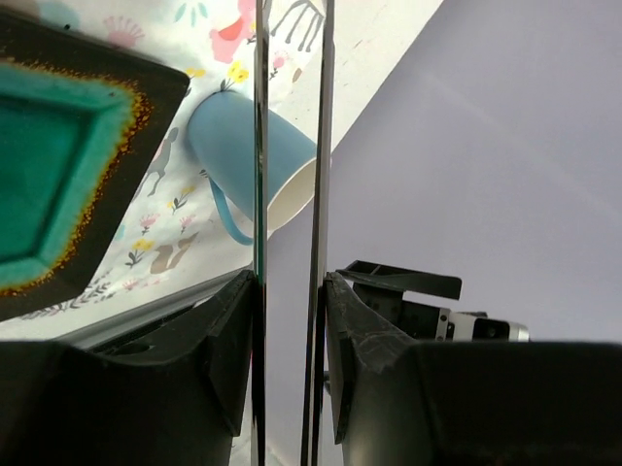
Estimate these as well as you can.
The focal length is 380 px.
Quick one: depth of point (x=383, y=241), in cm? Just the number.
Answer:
69.9
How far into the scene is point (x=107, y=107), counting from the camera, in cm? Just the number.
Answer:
22.4
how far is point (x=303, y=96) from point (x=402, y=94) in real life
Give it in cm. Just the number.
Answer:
28.9
